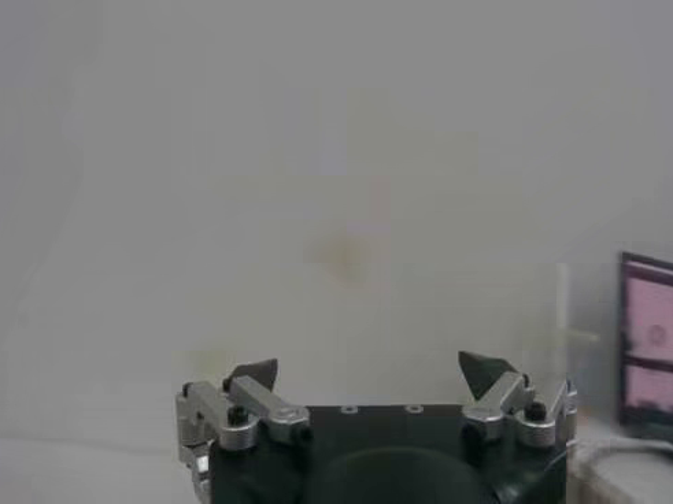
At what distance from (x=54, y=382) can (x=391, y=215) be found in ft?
1.727

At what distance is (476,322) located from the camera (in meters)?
0.719

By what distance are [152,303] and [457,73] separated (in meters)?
0.581

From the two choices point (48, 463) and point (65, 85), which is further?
point (65, 85)

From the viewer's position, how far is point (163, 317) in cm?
63.8

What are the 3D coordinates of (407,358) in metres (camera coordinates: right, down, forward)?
(0.111, 0.165, 0.698)

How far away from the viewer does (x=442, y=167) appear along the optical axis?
712 millimetres

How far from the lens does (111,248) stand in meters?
0.629

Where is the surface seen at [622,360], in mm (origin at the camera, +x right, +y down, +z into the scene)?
(422, 160, 644)

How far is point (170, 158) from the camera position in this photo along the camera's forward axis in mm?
646

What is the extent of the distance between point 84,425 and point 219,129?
1.477ft

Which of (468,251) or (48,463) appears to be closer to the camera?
(48,463)

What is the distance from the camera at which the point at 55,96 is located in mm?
634

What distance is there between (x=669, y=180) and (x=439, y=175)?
0.442m

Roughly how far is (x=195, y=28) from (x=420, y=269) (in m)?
0.488

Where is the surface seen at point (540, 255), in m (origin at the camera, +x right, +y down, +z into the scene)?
(0.340, 0.006, 0.739)

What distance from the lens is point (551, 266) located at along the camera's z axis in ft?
2.436

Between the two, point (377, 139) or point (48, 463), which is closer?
point (48, 463)

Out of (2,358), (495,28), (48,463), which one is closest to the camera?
(48,463)

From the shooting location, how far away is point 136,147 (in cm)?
64.0

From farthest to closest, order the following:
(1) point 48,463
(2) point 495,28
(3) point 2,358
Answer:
(2) point 495,28
(3) point 2,358
(1) point 48,463

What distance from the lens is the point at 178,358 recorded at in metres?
0.640

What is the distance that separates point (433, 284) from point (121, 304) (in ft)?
1.501
